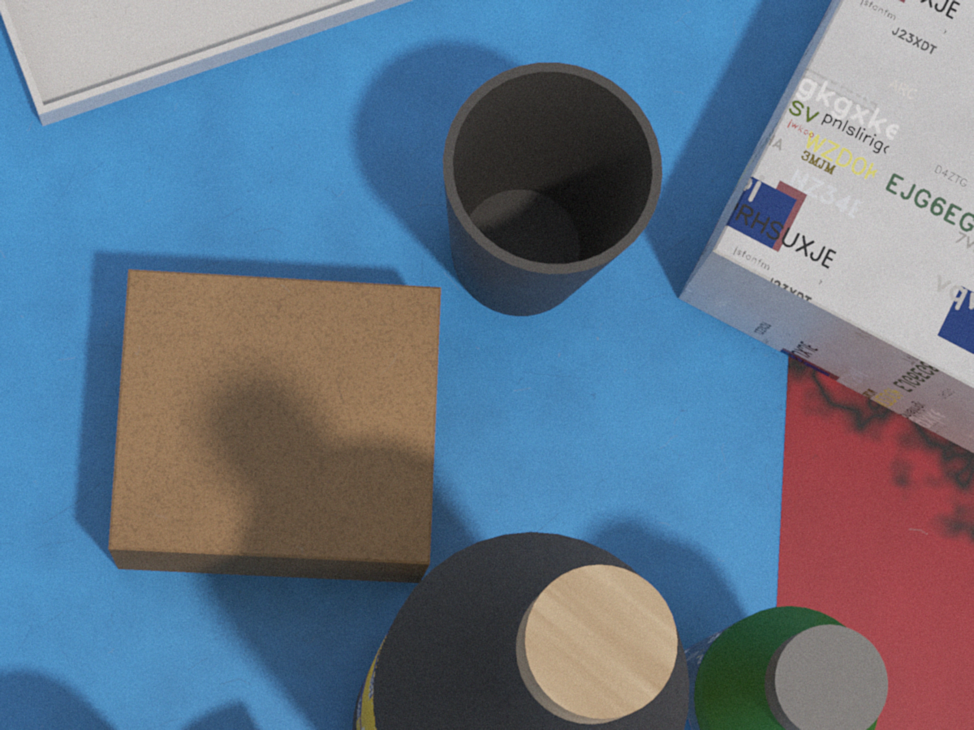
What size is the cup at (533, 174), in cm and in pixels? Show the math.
Actual size ≈ 6.5 cm
Endpoints: (468, 97), (608, 263)
Size in pixels = sqrt((608 - 468)^2 + (263 - 97)^2) = 217 px
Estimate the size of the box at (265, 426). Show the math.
Actual size ≈ 9.7 cm
Endpoints: (118, 418), (434, 436)
Size in pixels = sqrt((434 - 118)^2 + (436 - 418)^2) = 317 px
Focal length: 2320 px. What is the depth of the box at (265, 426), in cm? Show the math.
Depth = focal length * actual size / size in pixels = 2320 * 9.7 / 317 = 71.0 cm
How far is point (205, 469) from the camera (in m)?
0.705
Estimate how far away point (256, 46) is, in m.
0.780
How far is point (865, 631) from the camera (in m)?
0.763
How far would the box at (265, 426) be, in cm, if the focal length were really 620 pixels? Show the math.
Depth = focal length * actual size / size in pixels = 620 * 9.7 / 317 = 19.0 cm
